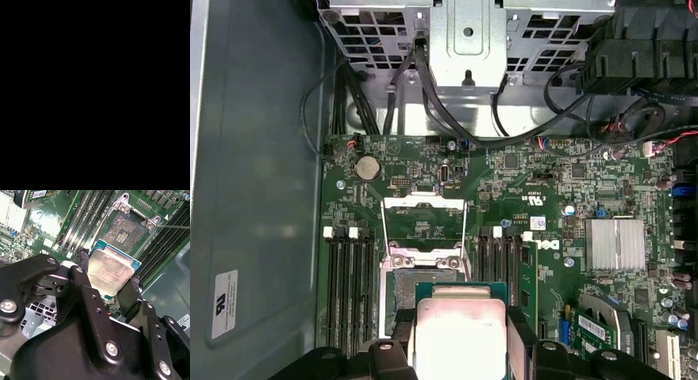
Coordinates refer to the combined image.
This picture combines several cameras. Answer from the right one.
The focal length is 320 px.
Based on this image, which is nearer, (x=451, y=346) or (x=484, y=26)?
(x=451, y=346)

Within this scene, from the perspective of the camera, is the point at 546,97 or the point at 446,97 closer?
the point at 546,97

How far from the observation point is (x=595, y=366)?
101 mm

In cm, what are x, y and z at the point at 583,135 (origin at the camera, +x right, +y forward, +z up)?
(12.8, 28.4, 5.3)

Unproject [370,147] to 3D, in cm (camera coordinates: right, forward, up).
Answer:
(-6.2, 27.3, 4.0)

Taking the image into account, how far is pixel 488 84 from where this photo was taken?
193mm

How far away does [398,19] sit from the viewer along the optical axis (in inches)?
8.38

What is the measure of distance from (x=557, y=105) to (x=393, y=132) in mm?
154

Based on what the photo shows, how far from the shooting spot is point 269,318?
19.5 centimetres

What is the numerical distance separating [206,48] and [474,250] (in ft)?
0.699

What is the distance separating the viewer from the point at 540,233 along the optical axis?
0.875ft

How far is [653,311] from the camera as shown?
0.261 m

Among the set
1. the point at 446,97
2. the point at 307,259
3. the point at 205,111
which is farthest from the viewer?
the point at 446,97

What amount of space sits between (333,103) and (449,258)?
178 millimetres

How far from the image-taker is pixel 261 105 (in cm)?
18.4

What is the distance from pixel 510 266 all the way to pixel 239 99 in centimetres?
21.8

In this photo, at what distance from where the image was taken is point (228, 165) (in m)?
0.156

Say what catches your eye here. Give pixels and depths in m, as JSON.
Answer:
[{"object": "finned heatsink", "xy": [616, 244], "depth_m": 0.255}, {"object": "coin battery", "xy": [366, 166], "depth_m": 0.266}]
